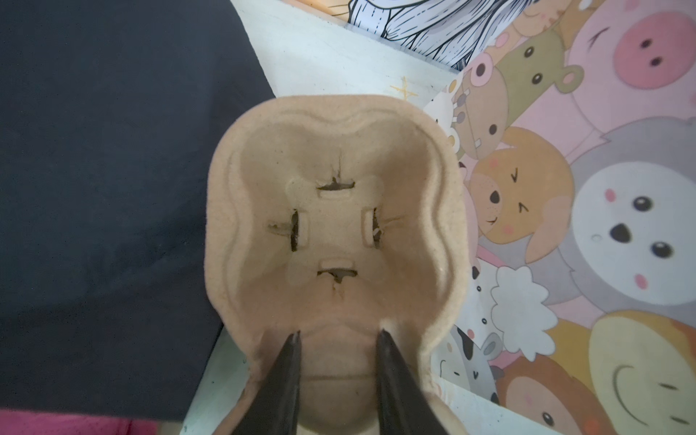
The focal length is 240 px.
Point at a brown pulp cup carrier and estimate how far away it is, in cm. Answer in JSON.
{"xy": [330, 151], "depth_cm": 11.7}
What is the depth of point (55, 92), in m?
0.109
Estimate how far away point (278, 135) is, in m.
0.110
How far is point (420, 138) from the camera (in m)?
0.105
